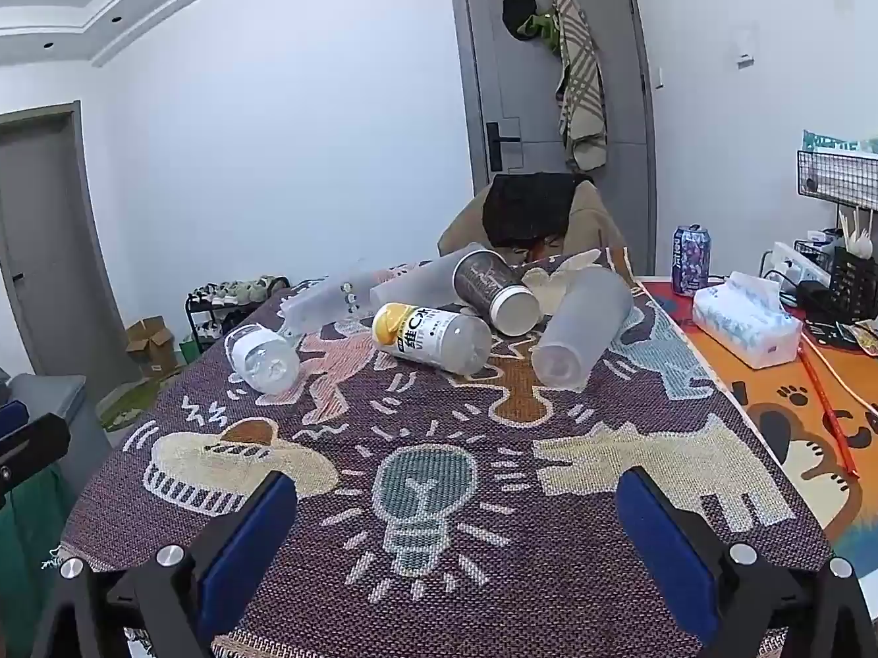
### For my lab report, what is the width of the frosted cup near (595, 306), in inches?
Around 2.6 inches, I'd say.

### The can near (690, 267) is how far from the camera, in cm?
I'd estimate 56.4 centimeters.

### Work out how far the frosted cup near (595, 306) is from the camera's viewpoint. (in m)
Depth: 0.416 meters.

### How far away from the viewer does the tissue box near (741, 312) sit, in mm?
Roughly 401 millimeters.

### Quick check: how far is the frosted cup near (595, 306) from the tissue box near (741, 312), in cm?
About 19.9 centimeters, straight-line.

